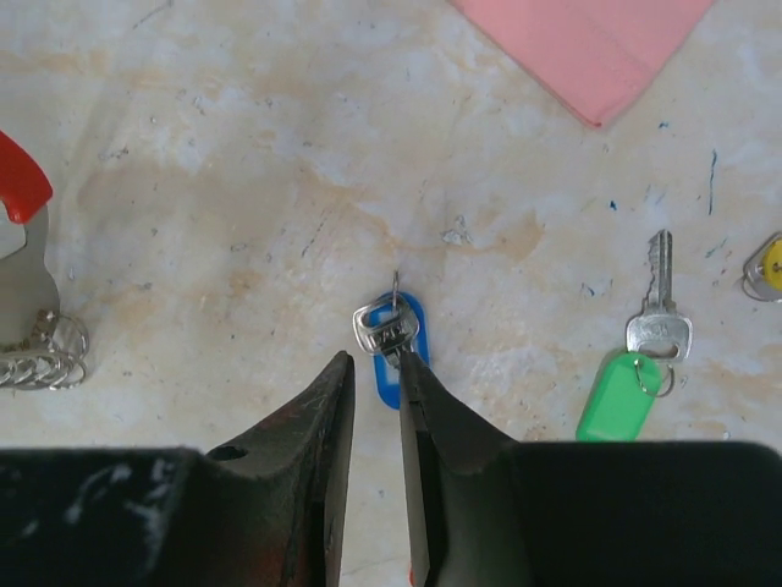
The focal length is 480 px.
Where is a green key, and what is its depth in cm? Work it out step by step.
Pixel: (617, 409)
Opposite edges: (595, 389), (647, 414)
Span in pixels = √((647 − 595)² + (414 − 389)²) = 58 px
Physical span ≈ 2.2 cm
Depth = focal length × physical span ÷ span in pixels = 480 × 2.2 ÷ 58 = 18.2 cm
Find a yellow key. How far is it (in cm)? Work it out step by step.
Pixel: (772, 259)
Opposite edges: (772, 243), (772, 285)
Span in pixels = 285 − 243 = 42 px
Physical span ≈ 1.6 cm
Depth = focal length × physical span ÷ span in pixels = 480 × 1.6 ÷ 42 = 18.3 cm
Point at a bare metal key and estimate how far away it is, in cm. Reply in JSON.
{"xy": [657, 333], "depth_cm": 18.9}
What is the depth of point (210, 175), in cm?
18.9
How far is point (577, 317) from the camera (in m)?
0.191
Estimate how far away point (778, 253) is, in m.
0.181
